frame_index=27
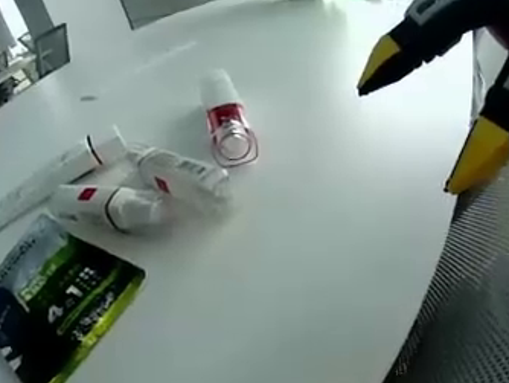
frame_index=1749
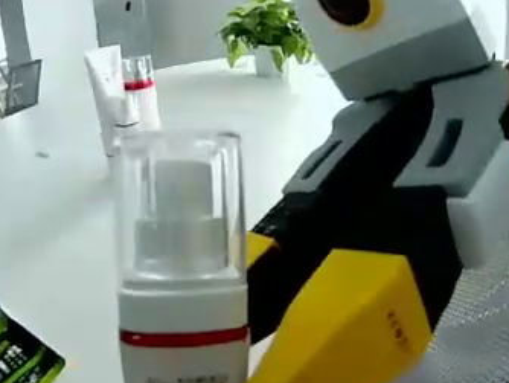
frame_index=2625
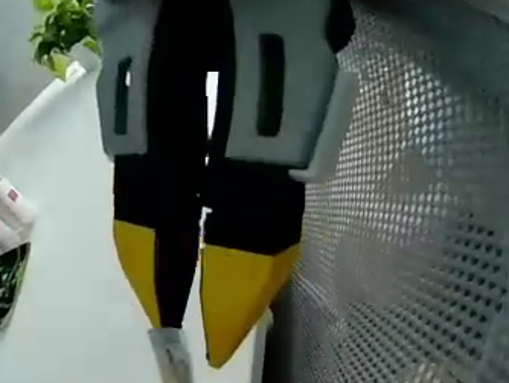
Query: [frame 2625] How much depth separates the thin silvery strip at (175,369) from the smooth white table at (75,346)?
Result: 0.112m
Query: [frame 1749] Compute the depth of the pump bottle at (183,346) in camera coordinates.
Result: 0.057m
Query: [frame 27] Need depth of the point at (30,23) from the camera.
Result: 2.205m
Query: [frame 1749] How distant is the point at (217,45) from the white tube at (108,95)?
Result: 2.672m
